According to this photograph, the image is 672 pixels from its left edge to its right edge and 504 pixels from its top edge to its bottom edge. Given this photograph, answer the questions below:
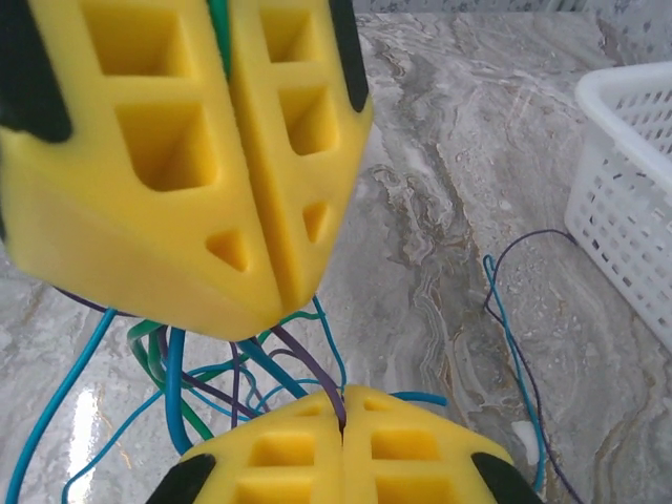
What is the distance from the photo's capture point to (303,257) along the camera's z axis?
0.203 ft

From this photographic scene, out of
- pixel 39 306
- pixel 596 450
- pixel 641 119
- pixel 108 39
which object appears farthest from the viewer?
pixel 641 119

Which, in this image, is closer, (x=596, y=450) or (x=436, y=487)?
(x=436, y=487)

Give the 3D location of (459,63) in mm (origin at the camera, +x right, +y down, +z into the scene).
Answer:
(140, -217, 468)

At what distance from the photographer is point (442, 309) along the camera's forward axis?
0.856ft

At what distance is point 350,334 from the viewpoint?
244 mm

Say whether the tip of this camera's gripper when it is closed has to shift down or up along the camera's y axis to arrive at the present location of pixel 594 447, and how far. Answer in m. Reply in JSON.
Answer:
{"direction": "down", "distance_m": 0.068}

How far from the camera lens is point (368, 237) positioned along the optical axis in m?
0.29

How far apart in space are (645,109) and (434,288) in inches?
7.41

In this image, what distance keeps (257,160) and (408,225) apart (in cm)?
25.3

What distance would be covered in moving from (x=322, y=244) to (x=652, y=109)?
319mm

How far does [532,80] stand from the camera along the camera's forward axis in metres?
0.46

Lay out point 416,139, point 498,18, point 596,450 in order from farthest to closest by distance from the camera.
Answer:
point 498,18 > point 416,139 > point 596,450

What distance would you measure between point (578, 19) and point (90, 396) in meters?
0.73

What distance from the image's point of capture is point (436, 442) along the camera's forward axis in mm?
67

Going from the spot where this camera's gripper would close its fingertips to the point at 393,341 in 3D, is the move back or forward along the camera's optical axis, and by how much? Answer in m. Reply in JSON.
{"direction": "forward", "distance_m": 0.150}

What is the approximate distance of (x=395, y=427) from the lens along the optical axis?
7.2cm

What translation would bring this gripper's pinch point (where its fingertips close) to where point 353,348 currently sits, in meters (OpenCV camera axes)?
(0.008, 0.020, 0.146)

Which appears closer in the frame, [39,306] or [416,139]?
[39,306]

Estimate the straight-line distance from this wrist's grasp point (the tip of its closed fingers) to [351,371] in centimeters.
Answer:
14.1

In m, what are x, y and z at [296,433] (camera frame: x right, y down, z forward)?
(-0.007, 0.032, 0.071)

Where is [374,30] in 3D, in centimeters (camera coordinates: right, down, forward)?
(4.5, -27.3, 50.1)

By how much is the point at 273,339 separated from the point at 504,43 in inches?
19.09

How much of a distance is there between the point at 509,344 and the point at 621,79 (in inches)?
7.07

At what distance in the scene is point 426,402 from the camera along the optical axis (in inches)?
8.78

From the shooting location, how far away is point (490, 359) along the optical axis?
0.24 metres

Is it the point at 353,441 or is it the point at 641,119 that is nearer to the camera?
the point at 353,441
